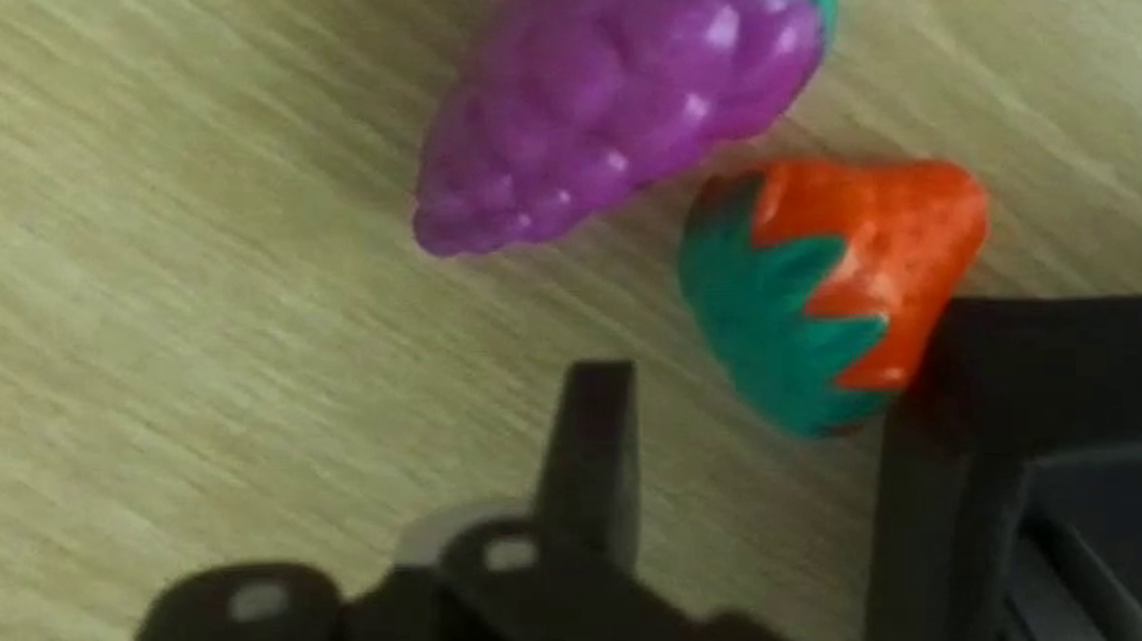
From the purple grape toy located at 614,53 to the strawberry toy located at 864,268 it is 4.7 cm.
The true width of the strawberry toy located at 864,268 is 4.0 cm.
